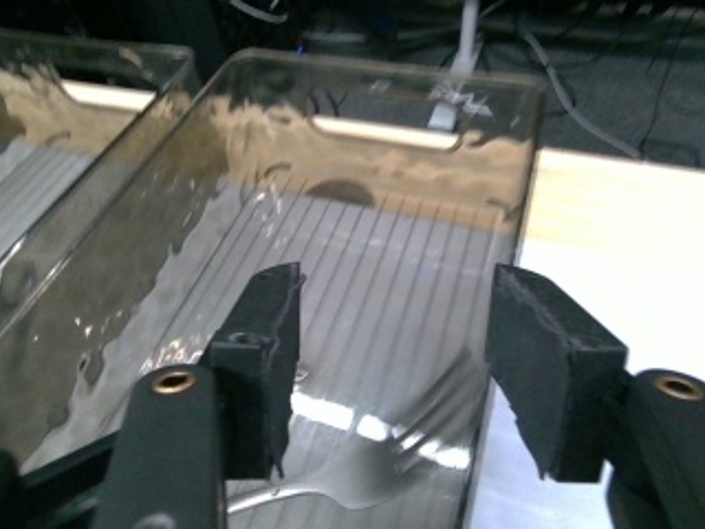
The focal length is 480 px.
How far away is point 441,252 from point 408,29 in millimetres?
1590

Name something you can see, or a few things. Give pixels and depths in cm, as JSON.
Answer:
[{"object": "shiny silver metal fork", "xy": [399, 457], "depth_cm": 19.4}]

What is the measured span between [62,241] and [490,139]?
0.20 m

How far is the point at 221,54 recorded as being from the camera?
4.281 ft

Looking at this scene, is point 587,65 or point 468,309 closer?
point 468,309

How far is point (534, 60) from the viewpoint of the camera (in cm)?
146.5

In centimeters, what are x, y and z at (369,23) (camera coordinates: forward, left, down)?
(146.2, -5.0, -73.9)

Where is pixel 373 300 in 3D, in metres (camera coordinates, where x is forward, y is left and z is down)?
(0.240, -0.010, 0.018)

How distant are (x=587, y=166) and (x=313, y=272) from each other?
0.581ft

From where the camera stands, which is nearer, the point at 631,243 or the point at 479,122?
the point at 479,122

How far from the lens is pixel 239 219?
0.918 feet

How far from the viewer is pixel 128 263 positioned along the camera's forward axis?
0.21 meters

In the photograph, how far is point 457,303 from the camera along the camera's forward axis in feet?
0.77

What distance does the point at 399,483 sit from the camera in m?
0.19

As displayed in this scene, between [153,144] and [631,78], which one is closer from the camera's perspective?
[153,144]

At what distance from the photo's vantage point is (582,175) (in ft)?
0.94

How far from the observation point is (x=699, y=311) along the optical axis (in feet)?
0.73

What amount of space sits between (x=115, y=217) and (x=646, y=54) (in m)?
1.69
